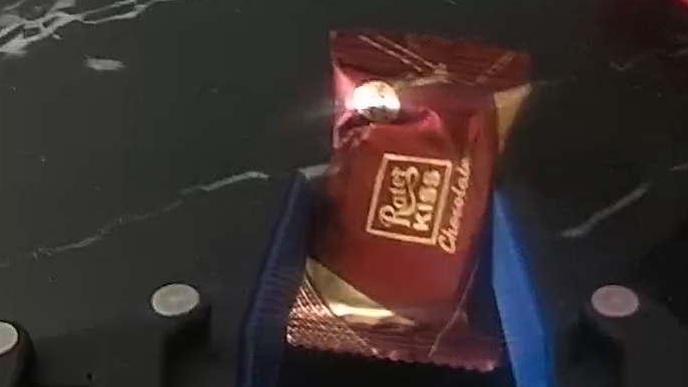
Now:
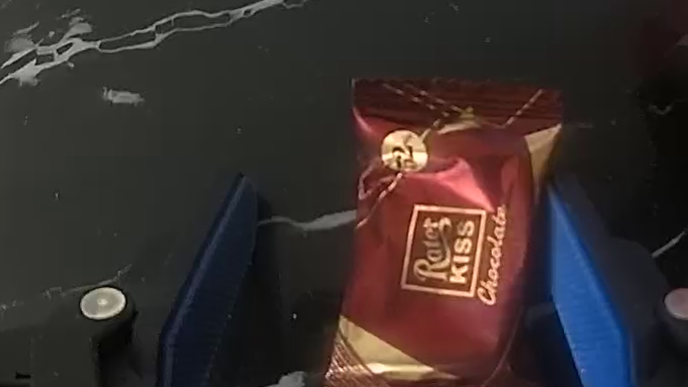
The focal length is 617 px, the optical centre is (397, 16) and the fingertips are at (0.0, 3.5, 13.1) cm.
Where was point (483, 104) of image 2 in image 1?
[454, 61]
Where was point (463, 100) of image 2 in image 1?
[435, 56]
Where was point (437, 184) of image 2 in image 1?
[406, 135]
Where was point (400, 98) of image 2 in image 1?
[376, 51]
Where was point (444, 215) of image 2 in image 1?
[411, 164]
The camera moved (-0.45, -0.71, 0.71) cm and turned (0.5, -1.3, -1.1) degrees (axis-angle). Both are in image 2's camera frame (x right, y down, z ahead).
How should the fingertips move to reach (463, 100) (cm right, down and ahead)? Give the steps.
Same point in image 1: (435, 56)
Lens distortion: small
With the camera's turn undone = (435, 56) rotated by (-0.5, 1.3, 1.1) degrees = (448, 62)
Parallax in y = 62 − 100 = -38 px
Pixels from centre = 62 − 16 = 46 px
Depth = (focal length × move down − pixels from centre × move ahead) ÷ parallax = (617 × (-0.71) − 46 × 0.71) ÷ (-38) = (-438.07 − 32.66) ÷ (-38) = -470.73 ÷ (-38) = 12.4 cm
Right of the camera = (x − centre x) × depth ÷ focal length = (463 − 397) × 12.4 ÷ 617 = 1.3 cm
Down from the camera = (y − centre y) × depth ÷ focal length = (100 − 16) × 12.4 ÷ 617 = 1.7 cm
Offset = (right, down, depth) − fingertips = (1.3, 1.7, 12.4) − (0.0, 3.5, 13.1) = (1.3, -1.8, -0.7) cm
Between the fingers? no
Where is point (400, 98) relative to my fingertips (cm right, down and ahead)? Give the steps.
Same point in image 1: (376, 51)
Lens distortion: small
With the camera's turn undone = (376, 51) rotated by (-0.5, 1.3, 1.1) degrees = (389, 56)
Parallax in y = 56 − 98 = -42 px
Pixels from centre = 56 − 16 = 40 px
Depth = (focal length × move down − pixels from centre × move ahead) ÷ parallax = (617 × (-0.71) − 40 × 0.71) ÷ (-42) = (-438.07 − 28.4) ÷ (-42) = -466.47 ÷ (-42) = 11.1 cm
Right of the camera = (x − centre x) × depth ÷ focal length = (400 − 397) × 11.1 ÷ 617 = 0.1 cm
Down from the camera = (y − centre y) × depth ÷ focal length = (98 − 16) × 11.1 ÷ 617 = 1.5 cm
Offset = (right, down, depth) − fingertips = (0.1, 1.5, 11.1) − (0.0, 3.5, 13.1) = (0.1, -2.0, -2.0) cm
Between the fingers? no
